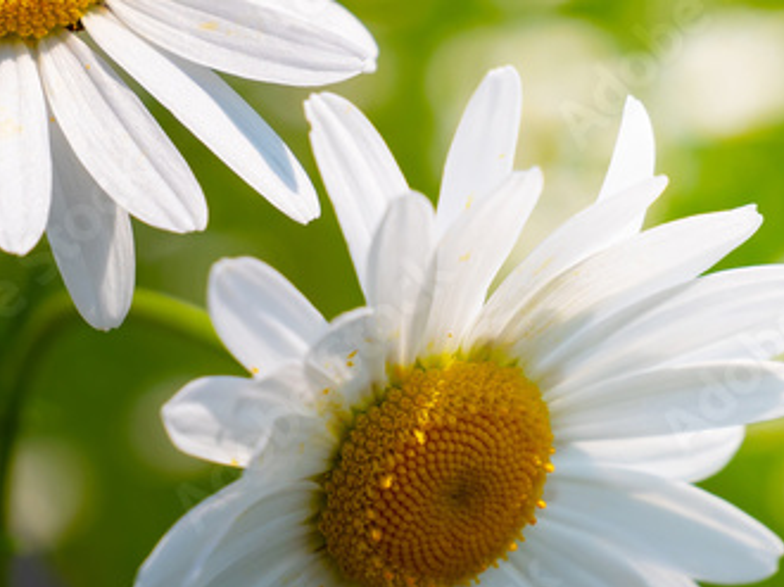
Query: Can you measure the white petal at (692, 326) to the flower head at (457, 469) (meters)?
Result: Somewhere around 0.020 meters.
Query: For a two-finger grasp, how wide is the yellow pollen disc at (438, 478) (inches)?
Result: Close to 0.8 inches.
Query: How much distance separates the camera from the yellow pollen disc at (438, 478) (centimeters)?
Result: It's about 14.0 centimeters away.
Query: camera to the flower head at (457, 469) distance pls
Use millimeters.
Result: Maybe 140 millimeters.
